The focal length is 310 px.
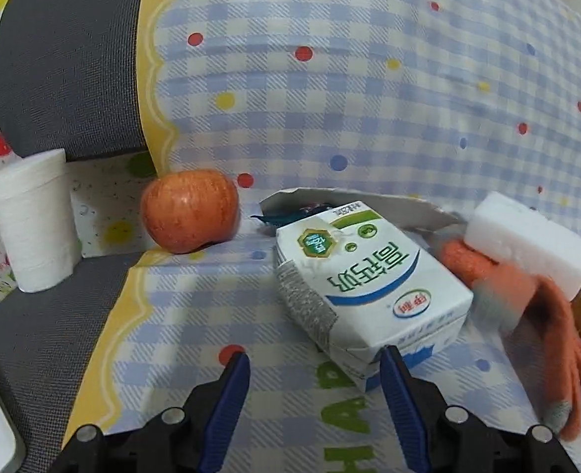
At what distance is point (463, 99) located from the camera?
0.781ft

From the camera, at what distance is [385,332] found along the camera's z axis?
0.120m

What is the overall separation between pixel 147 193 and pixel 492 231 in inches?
10.23

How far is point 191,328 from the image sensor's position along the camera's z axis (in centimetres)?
17.4

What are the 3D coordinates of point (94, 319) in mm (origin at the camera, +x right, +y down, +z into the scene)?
(-139, 52, 176)

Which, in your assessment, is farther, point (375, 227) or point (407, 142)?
point (407, 142)

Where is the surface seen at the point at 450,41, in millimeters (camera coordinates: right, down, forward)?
(140, -188, 212)

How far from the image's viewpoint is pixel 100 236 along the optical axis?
1.360 ft

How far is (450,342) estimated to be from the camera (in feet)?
0.478

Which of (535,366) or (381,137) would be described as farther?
(381,137)

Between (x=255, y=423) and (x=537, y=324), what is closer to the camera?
(x=255, y=423)

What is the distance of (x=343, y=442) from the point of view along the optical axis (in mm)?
112

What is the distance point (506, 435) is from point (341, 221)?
5.92 inches

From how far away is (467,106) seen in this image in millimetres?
242

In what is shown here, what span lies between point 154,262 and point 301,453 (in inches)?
7.26

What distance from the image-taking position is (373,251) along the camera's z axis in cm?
16.3

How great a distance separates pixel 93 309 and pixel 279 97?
0.210m

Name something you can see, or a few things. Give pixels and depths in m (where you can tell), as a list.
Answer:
- orange glove (558, 325): 0.114 m
- white paper roll (34, 225)
- apple (188, 209): 0.214 m
- torn wrapper (412, 210)
- white foam block (526, 241): 0.167 m
